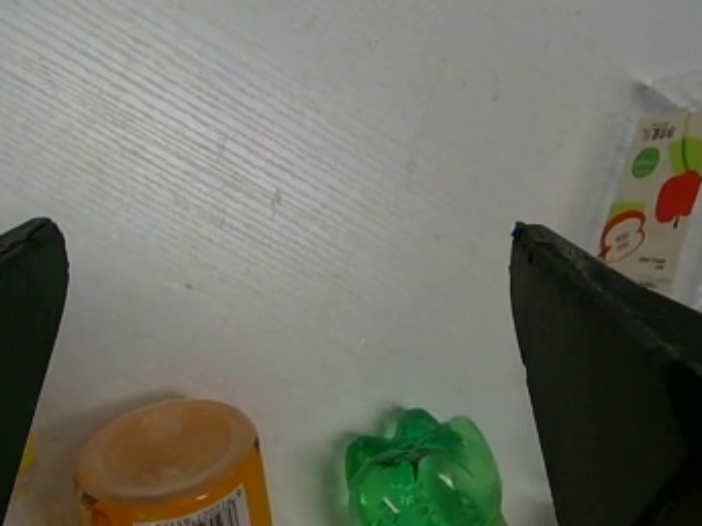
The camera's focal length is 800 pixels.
Question: Were the orange bottle at x=172, y=474 and the green bottle at x=425, y=480 swapped, would the camera then see the orange bottle at x=172, y=474 to the right or left of the green bottle at x=425, y=480?
Answer: right

Question: Which is horizontally closer to the image's left edge, the green bottle at x=425, y=480 or the orange bottle at x=172, y=474?
Answer: the orange bottle

